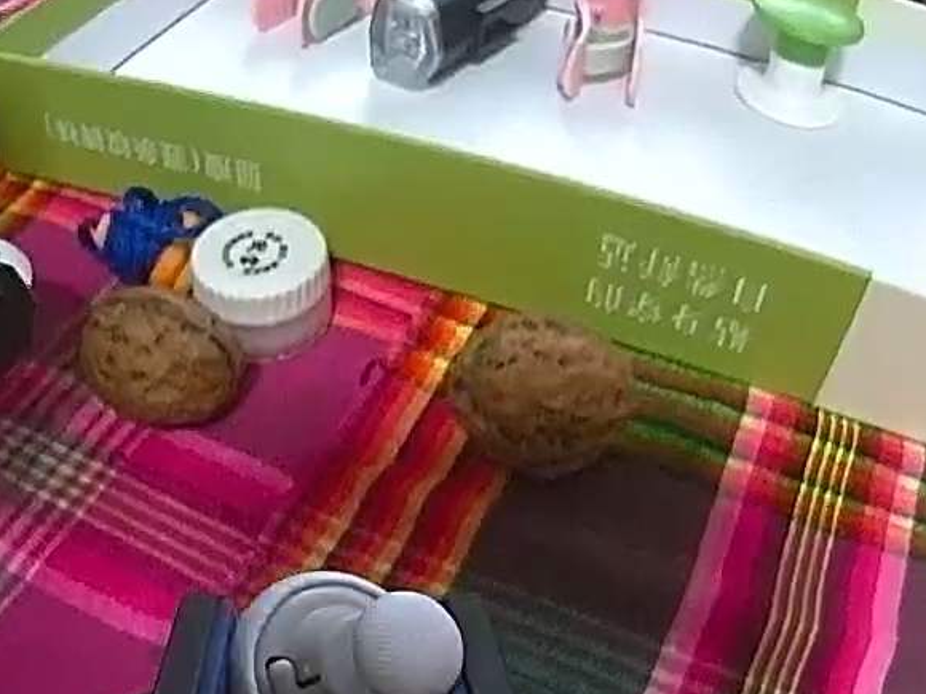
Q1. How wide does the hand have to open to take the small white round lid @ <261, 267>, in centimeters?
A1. 2.6

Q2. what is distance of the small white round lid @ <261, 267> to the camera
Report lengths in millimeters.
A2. 185

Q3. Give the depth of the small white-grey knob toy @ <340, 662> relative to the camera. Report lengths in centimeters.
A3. 10.1

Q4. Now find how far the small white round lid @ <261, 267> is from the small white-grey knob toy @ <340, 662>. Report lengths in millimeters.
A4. 100

